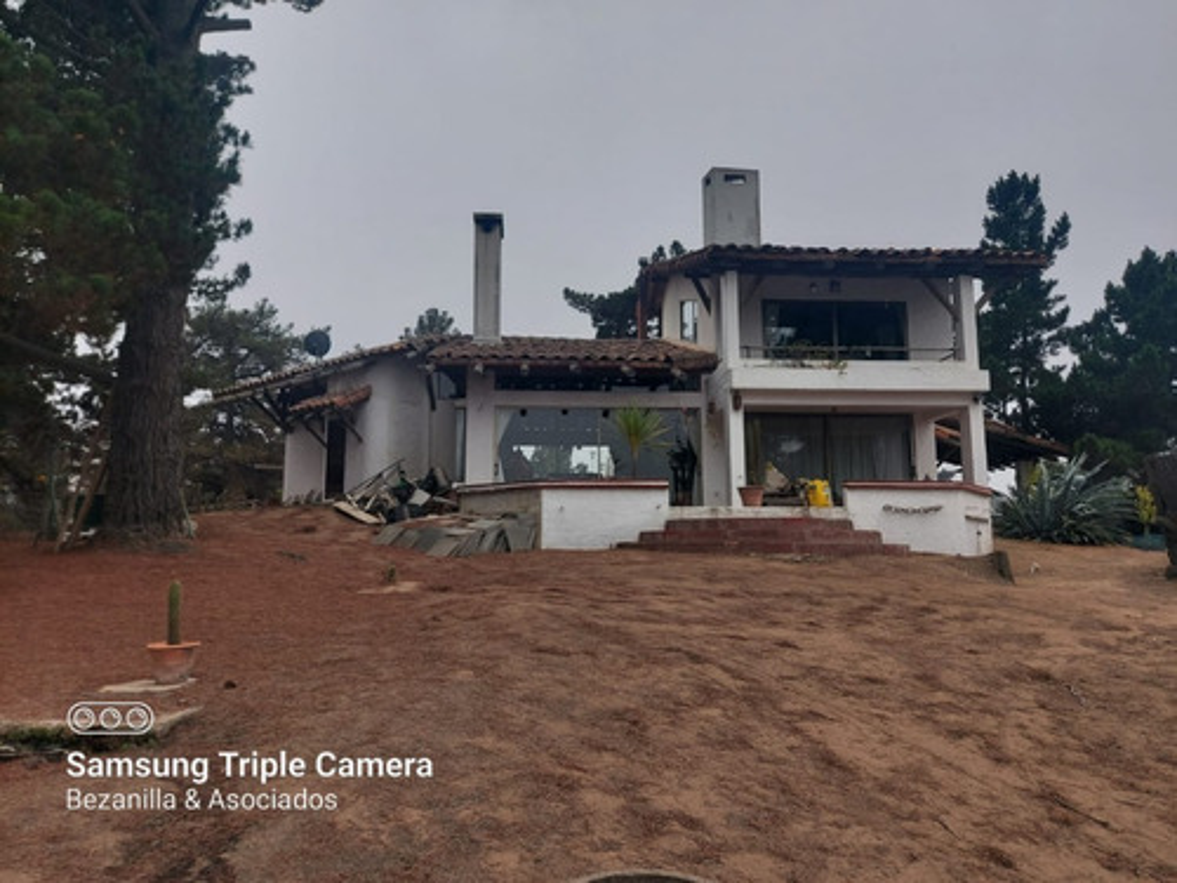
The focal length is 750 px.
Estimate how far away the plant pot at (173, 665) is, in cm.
496.1
